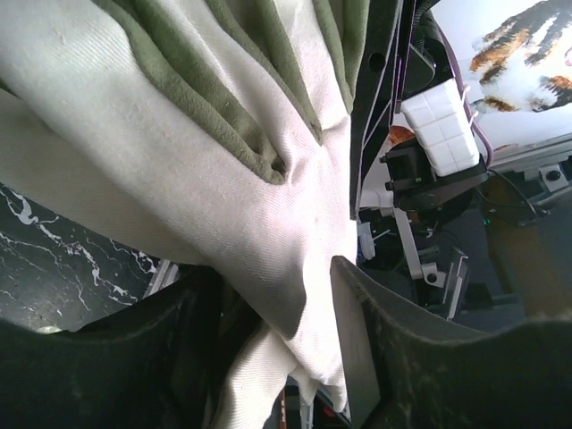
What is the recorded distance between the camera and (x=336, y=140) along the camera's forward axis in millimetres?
160

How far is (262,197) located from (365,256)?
1.024 m

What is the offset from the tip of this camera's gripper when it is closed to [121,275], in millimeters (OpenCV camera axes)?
(-205, 57, 308)

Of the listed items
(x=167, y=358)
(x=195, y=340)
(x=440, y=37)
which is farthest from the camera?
(x=440, y=37)

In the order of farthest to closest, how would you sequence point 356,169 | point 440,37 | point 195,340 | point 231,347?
point 440,37 → point 356,169 → point 231,347 → point 195,340

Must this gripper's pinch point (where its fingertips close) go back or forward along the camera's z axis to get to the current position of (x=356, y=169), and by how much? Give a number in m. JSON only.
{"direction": "forward", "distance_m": 0.036}

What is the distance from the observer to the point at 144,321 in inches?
3.03

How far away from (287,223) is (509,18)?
713 mm

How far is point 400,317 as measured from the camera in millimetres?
80

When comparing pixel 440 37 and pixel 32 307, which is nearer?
pixel 440 37

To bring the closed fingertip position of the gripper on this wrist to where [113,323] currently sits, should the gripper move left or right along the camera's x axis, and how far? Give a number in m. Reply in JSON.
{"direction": "left", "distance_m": 0.035}

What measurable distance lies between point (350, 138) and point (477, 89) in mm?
662

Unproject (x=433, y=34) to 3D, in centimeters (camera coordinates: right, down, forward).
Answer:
(12.3, -14.6, 27.6)

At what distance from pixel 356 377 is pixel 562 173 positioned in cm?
88.4

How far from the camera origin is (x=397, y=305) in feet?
0.293

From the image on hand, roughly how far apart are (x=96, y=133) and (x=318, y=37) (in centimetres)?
9.4

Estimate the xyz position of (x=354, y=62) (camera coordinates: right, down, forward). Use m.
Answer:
(0.034, -0.071, 0.158)

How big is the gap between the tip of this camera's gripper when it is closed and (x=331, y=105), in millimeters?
72

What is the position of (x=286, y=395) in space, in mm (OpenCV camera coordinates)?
(15, 367, 720)

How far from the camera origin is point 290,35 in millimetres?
127

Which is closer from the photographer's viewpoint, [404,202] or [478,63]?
[404,202]

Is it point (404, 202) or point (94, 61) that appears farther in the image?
point (404, 202)

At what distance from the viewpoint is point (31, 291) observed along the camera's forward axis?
35.2 centimetres

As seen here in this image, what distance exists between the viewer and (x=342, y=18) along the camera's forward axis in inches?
6.23

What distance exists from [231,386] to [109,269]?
38.1cm

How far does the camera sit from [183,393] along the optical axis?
8.5 cm

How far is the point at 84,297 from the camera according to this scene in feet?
1.320
